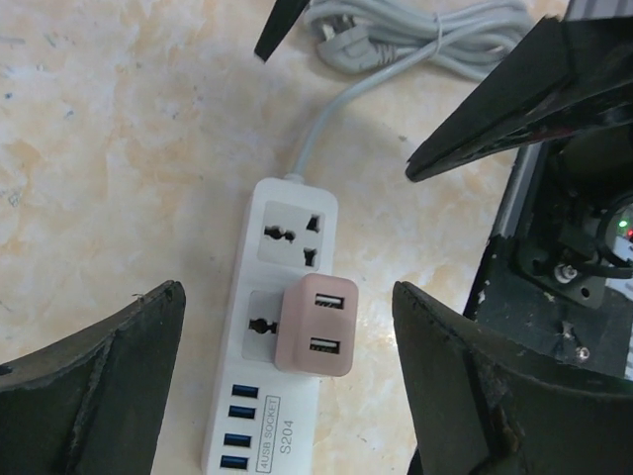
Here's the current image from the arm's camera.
Prompt: Where is the white power strip at (263, 411) left-right relative to the gripper fingers, and how far?
Response: left 1.1 centimeters

